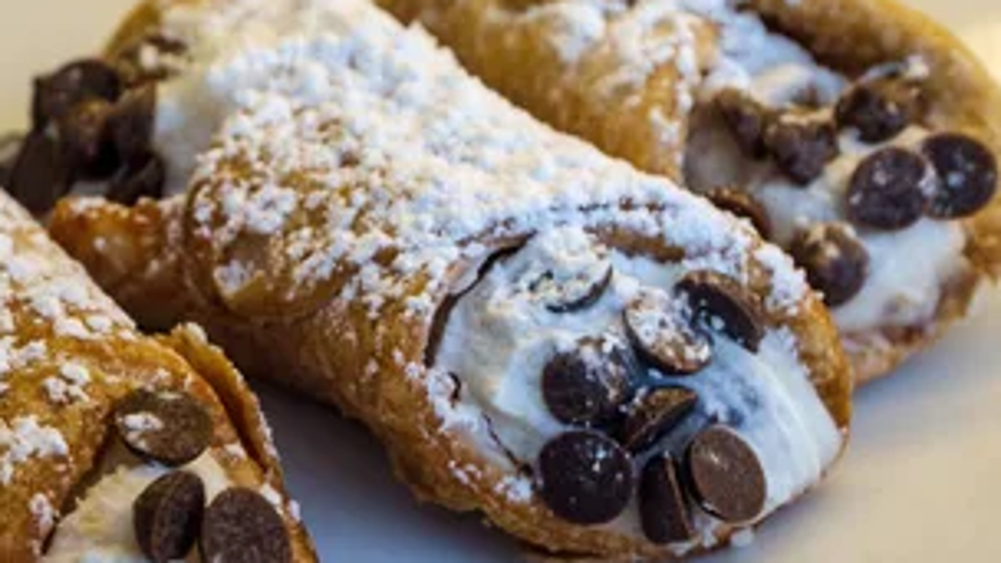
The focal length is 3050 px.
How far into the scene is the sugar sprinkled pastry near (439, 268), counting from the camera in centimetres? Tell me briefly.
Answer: About 28.4 centimetres.
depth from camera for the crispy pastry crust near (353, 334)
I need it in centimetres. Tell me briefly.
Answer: 28.8 centimetres or so.
